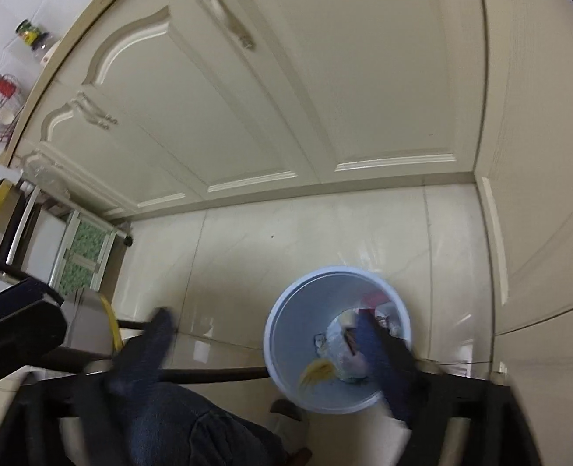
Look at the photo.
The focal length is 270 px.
closer to camera: the surface at (187, 345) or the surface at (165, 237)? Answer: The surface at (187, 345)
Check whether the distance from the camera to the surface at (309, 367) is below 0.2 meters. (yes/no) Answer: No
How far from the camera would you say the surface at (132, 261) is (m)? Answer: 1.106 meters
What is the distance between the surface at (132, 261) and the surface at (340, 422), measured point to point (m)? Answer: 1.079 meters
Where along the depth axis is the surface at (184, 223), counting from the camera (m)? Answer: 1.037 meters
What's the distance to the surface at (153, 117) from the camera position (m)? Answer: 0.550 meters
